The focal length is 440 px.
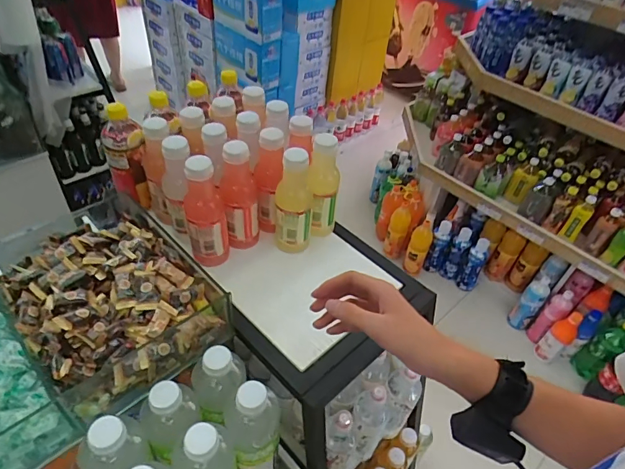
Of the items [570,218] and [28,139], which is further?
[28,139]

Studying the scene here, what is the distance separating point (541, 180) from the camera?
1.593 metres

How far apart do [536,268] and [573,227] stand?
1.096ft

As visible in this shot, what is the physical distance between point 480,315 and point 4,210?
202.0 cm

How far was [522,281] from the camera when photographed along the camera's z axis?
6.145 ft

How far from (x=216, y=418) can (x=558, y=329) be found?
1504 mm

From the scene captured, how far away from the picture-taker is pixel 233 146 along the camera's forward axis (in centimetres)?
66.9

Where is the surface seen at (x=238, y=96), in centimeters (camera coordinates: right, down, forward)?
(-15.0, -27.7, 88.9)

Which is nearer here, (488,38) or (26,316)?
(26,316)

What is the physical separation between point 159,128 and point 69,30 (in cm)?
155.8

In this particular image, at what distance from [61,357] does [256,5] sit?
250.3 centimetres

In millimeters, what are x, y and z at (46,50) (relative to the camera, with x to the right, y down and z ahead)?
(-1041, -719, 1746)

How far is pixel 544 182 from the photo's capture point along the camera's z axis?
1581 millimetres

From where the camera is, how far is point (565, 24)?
1457mm

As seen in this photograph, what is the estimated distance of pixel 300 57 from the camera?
247.9cm

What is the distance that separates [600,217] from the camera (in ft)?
4.833

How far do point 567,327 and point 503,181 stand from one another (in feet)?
1.993

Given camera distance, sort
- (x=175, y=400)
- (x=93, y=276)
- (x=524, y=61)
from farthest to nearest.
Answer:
(x=524, y=61)
(x=93, y=276)
(x=175, y=400)

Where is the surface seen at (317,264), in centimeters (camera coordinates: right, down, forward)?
(0.9, 5.5, 78.8)

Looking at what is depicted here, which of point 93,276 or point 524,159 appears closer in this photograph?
point 93,276

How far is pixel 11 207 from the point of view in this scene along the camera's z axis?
1730 mm

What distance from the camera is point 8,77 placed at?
5.668ft

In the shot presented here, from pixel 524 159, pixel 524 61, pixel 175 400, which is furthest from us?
pixel 524 159
